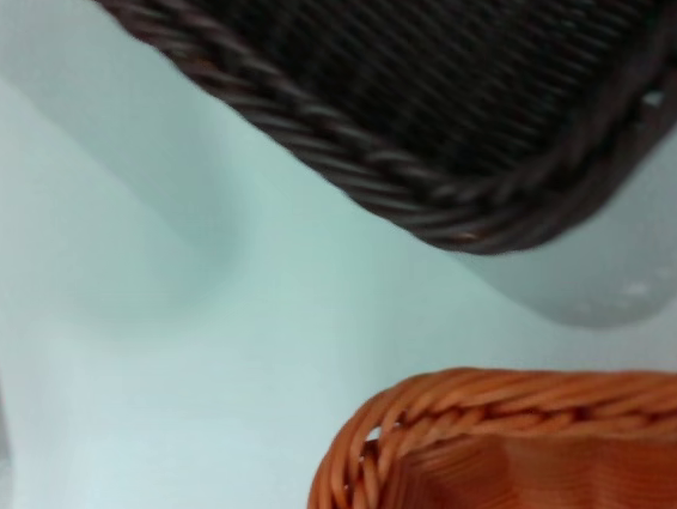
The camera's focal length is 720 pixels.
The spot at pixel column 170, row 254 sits 364 mm from the camera.
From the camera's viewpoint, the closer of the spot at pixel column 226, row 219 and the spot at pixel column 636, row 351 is the spot at pixel column 636, row 351.
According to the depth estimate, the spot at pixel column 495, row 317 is 286 mm from the camera.
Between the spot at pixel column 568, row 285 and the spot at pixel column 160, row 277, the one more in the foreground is the spot at pixel column 568, row 285.
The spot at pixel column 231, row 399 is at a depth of 346 mm.
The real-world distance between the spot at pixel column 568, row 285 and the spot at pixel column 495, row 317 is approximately 31 mm.
